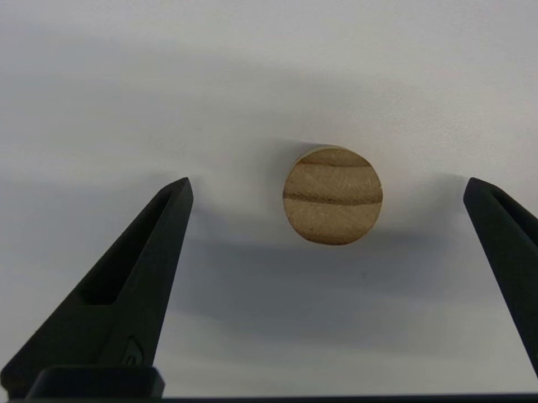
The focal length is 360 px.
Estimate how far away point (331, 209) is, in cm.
11.5
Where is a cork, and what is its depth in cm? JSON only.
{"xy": [334, 189], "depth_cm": 11.3}
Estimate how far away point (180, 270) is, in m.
0.147
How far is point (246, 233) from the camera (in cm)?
14.2
